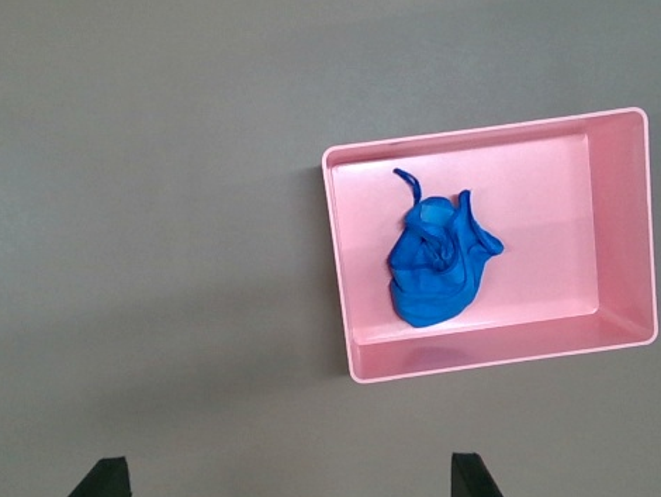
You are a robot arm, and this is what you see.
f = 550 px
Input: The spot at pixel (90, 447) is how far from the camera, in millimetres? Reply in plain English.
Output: Measured from the camera, the spot at pixel (90, 447) is 658 mm away.
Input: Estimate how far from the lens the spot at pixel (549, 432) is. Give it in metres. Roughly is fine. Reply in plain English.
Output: The spot at pixel (549, 432) has a depth from the camera of 0.67 m.
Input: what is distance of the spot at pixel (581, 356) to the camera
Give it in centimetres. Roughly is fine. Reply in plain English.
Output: The camera is separated from the spot at pixel (581, 356) by 65 cm.
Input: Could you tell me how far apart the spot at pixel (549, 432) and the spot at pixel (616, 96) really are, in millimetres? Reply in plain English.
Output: From the spot at pixel (549, 432) to the spot at pixel (616, 96) it is 406 mm.
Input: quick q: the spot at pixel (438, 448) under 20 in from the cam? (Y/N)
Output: N.
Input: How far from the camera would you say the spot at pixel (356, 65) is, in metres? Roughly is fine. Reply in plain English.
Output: The distance between the lens and the spot at pixel (356, 65) is 0.61 m.
